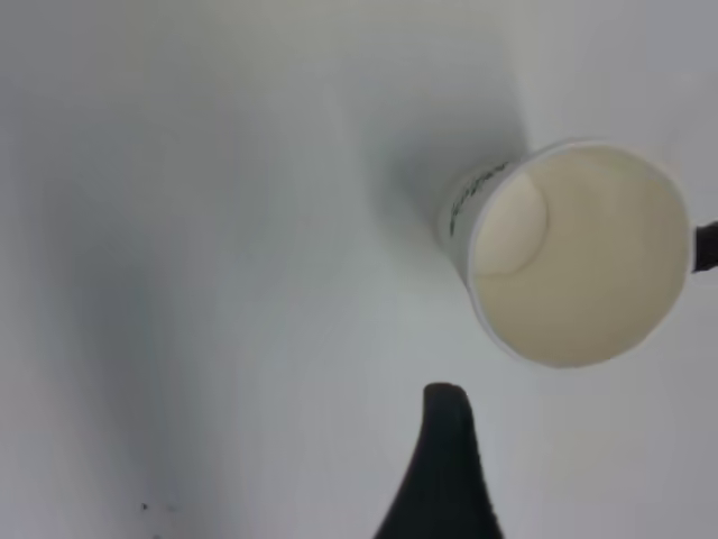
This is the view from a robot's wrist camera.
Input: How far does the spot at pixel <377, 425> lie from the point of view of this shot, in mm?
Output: 396 millimeters.
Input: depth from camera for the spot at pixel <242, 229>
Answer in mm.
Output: 359 millimeters.
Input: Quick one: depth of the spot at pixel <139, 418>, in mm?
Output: 377 millimeters.
